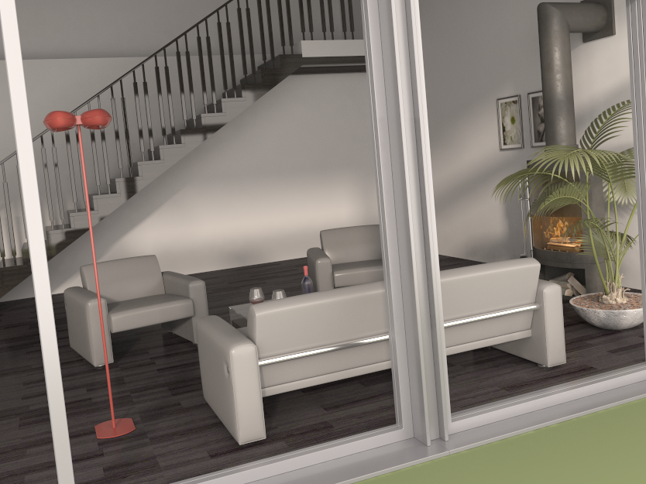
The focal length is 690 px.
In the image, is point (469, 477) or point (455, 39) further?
point (455, 39)

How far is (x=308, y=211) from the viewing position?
10222 millimetres

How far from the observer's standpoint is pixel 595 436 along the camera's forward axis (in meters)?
3.25

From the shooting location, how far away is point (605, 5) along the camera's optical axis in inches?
236

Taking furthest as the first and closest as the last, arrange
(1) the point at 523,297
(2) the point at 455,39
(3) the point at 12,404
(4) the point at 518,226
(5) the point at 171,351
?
(2) the point at 455,39, (4) the point at 518,226, (5) the point at 171,351, (3) the point at 12,404, (1) the point at 523,297

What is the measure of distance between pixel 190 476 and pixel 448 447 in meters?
1.21

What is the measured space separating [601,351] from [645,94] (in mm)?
1707

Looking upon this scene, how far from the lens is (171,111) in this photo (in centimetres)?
840

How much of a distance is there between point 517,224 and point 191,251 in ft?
14.7

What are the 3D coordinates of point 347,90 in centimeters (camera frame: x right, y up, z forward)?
(37, 229, 1030)

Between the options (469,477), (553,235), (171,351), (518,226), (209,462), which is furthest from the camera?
(518,226)

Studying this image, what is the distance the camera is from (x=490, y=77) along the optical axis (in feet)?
25.3

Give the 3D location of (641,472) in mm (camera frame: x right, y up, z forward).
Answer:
(1328, -960, 2868)

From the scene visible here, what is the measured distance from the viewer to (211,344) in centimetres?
376

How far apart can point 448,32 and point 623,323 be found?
15.7 ft

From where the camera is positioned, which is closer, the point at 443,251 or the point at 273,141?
the point at 443,251

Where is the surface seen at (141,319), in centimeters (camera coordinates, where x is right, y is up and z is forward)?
(-138, -59, 530)

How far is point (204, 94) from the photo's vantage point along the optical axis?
336 inches

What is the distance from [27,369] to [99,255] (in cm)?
388

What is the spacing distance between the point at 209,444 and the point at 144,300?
2257 millimetres

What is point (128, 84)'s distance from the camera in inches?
359

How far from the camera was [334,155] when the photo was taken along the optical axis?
1031 cm
